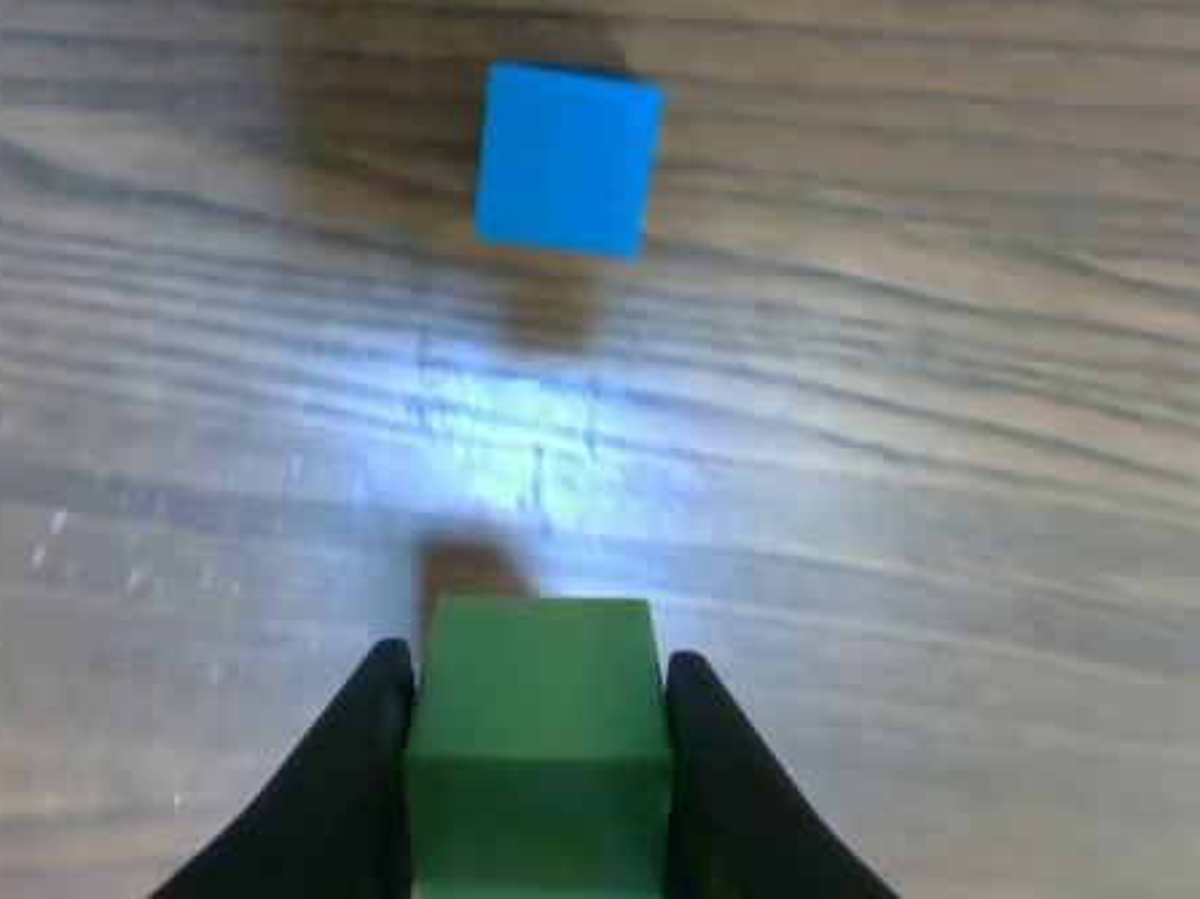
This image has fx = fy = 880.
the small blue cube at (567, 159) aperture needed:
3 centimetres
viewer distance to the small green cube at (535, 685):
9 centimetres
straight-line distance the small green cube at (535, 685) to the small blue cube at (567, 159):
8 centimetres
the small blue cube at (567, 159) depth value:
14 centimetres
